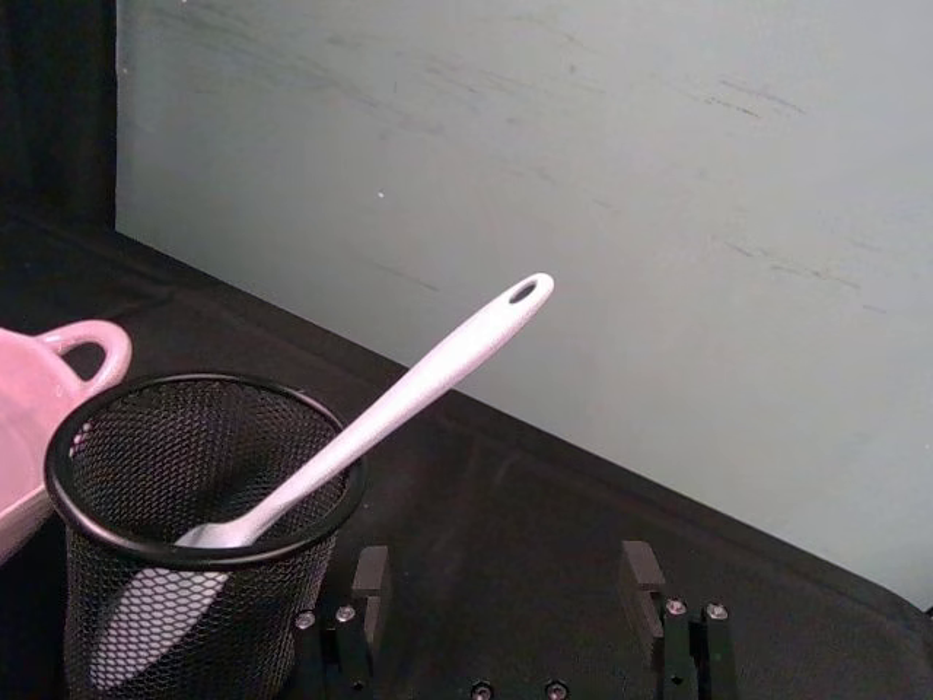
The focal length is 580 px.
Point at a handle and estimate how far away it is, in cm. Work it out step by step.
Location: (500, 320)
Opposite edges: (238, 530), (551, 280)
Size in pixels = sqrt((551 - 238)**2 + (530 - 280)**2) = 401 px
Physical size ~ 13.5 cm
Depth = focal length * physical size / size in pixels = 580 * 13.5 / 401 = 19.5 cm
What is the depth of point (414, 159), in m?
0.70
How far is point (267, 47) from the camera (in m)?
0.71
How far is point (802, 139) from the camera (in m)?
0.57
